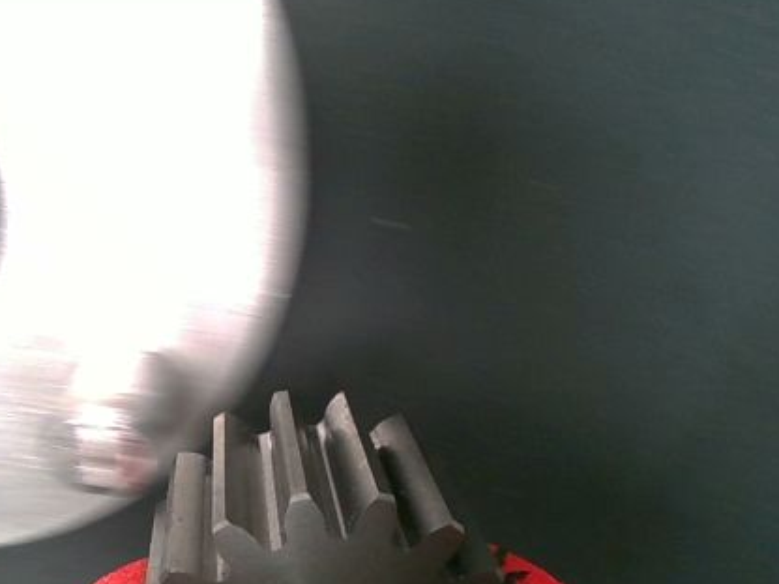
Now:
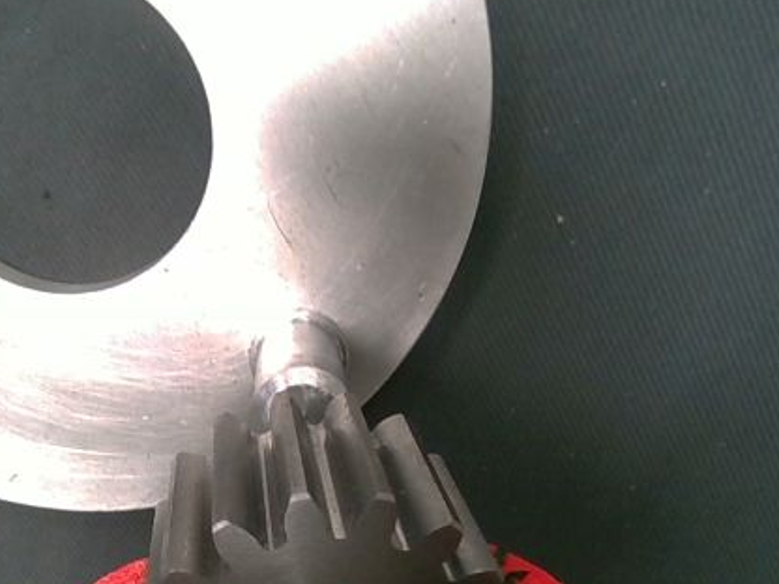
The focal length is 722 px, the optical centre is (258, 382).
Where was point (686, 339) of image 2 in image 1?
[546, 335]
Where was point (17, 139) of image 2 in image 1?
out of view
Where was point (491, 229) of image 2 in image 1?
[323, 236]
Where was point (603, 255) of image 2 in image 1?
[446, 254]
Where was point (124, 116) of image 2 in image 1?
out of view
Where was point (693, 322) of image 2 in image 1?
[551, 317]
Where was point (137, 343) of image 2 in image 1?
out of view
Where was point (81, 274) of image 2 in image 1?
out of view
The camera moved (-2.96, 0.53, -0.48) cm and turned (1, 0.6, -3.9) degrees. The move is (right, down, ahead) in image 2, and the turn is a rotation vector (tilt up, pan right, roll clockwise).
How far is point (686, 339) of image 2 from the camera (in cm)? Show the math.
Same point in image 1: (546, 335)
Lens distortion: small
With the camera's turn undone = (546, 335) rotated by (-1, -0.6, 3.9) degrees = (539, 367)
Disparity in x = 539 − 686 = -147 px
Pixels from centre = 539 − 258 = 281 px
Depth = (focal length × move right − pixels from centre × move ahead) / disparity = (722 × (-2.96) − 281 × (-0.48)) / (-147) = (-2137.12 − (-134.88)) / (-147) = -2002.24 / (-147) = 13.6 cm
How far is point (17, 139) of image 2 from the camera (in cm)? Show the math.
Same point in image 1: out of view, so can't triangulate
Depth ≈ 12.0 cm
